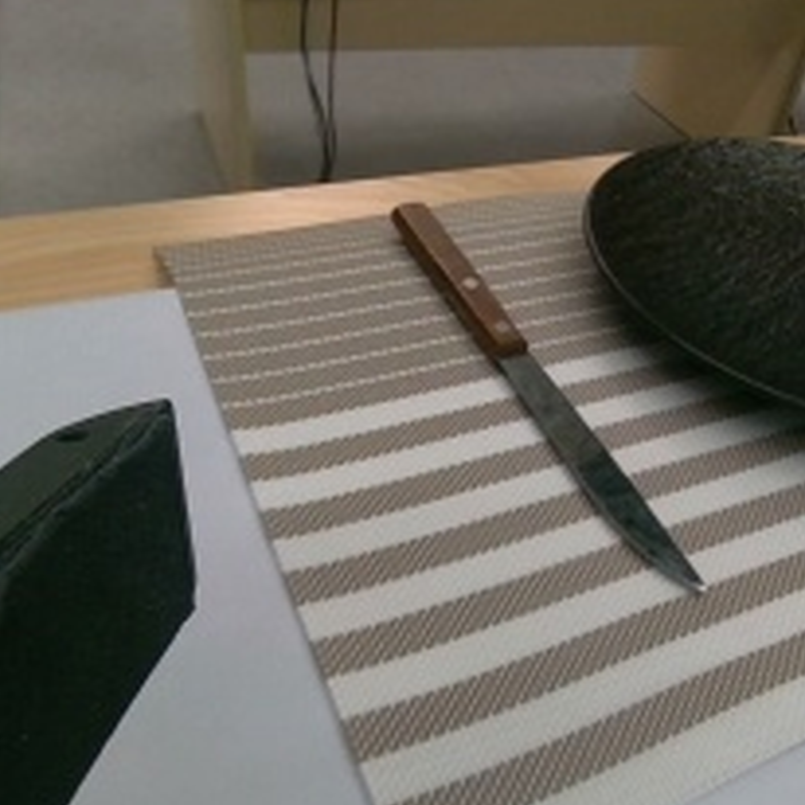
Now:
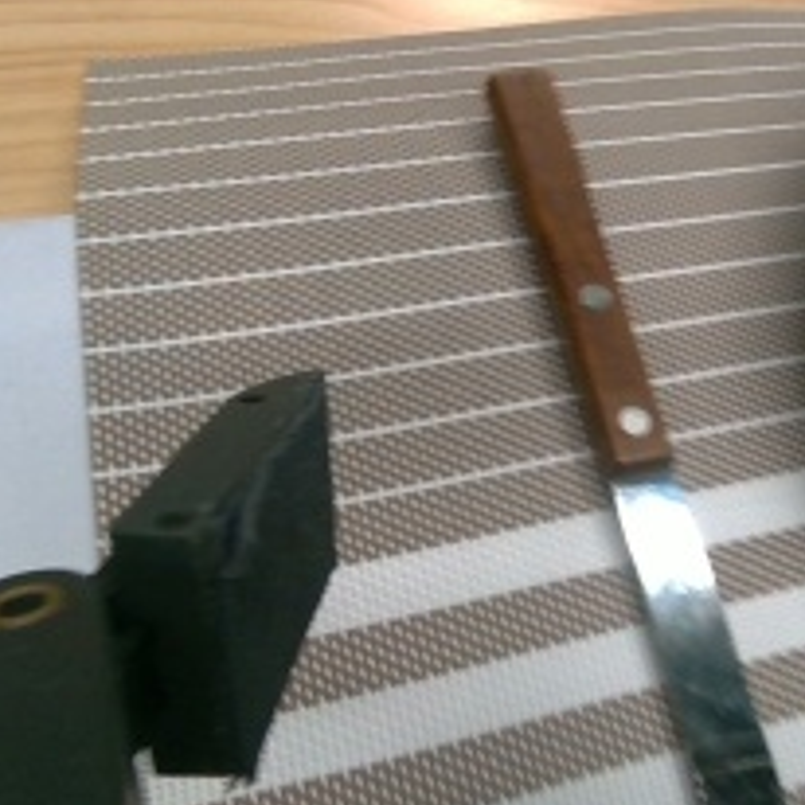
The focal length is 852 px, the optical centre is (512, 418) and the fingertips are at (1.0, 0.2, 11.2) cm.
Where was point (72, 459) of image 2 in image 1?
[198, 377]
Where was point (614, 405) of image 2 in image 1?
[491, 323]
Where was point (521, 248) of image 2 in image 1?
[428, 280]
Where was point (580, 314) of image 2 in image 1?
[463, 292]
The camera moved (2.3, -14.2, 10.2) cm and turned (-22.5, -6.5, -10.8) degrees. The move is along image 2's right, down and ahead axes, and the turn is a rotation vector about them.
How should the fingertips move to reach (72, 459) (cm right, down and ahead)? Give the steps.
Same point in image 1: (198, 377)
Lens distortion: small
With the camera's turn undone = (198, 377) rotated by (22.5, 6.5, 10.8) degrees = (322, -31)
Parallax in y = -31 − 459 = -490 px
Pixels from centre = -31 − 418 = -449 px
Depth = (focal length × move down − pixels from centre × move ahead) ÷ parallax = (852 × (-14.2) − (-449) × 10.2) ÷ (-490) = (-12098.4 − (-4579.8)) ÷ (-490) = -7518.6 ÷ (-490) = 15.3 cm
Right of the camera = (x − centre x) × depth ÷ focal length = (72 − 512) × 15.3 ÷ 852 = -7.9 cm
Down from the camera = (y − centre y) × depth ÷ focal length = (459 − 418) × 15.3 ÷ 852 = 0.7 cm
From the fingertips = (right, down, depth) − fingertips = (-7.9, 0.7, 15.3) − (1.0, 0.2, 11.2) = (-8.9, 0.5, 4.1) cm
Would closing now pinch that exact spot? no
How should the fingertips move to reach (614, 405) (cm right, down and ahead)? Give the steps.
Same point in image 1: (491, 323)
Lens distortion: small
With the camera's turn undone = (491, 323) rotated by (22.5, 6.5, 10.8) degrees = (648, -44)
Parallax in y = -44 − 405 = -449 px
Pixels from centre = -44 − 418 = -462 px
Depth = (focal length × move down − pixels from centre × move ahead) ÷ parallax = (852 × (-14.2) − (-462) × 10.2) ÷ (-449) = (-12098.4 − (-4712.4)) ÷ (-449) = -7386 ÷ (-449) = 16.4 cm
Right of the camera = (x − centre x) × depth ÷ focal length = (614 − 512) × 16.4 ÷ 852 = 2.0 cm
Down from the camera = (y − centre y) × depth ÷ focal length = (405 − 418) × 16.4 ÷ 852 = -0.3 cm
From the fingertips = (right, down, depth) − fingertips = (2.0, -0.3, 16.4) − (1.0, 0.2, 11.2) = (1.0, -0.5, 5.2) cm
Would closing now pinch that exact spot? no
